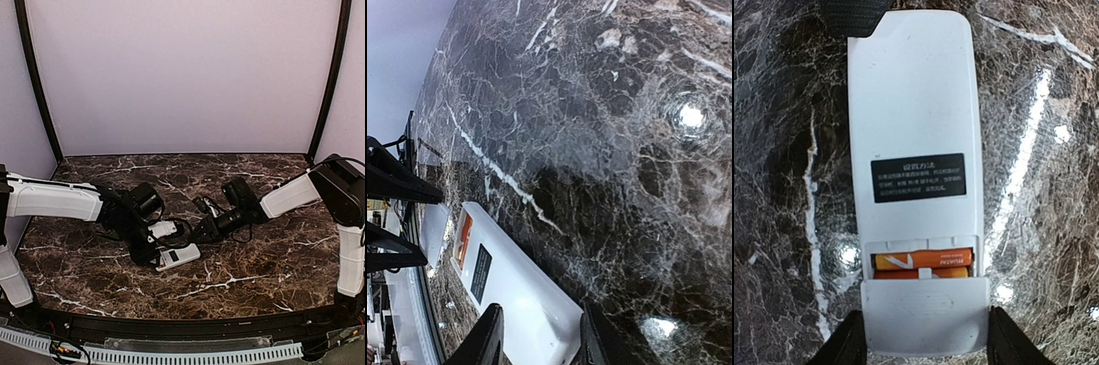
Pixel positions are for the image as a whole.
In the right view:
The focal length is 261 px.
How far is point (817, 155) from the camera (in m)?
0.12
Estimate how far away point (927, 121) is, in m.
0.10
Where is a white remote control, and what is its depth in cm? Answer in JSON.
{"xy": [912, 99], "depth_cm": 9.9}
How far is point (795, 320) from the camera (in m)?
0.13
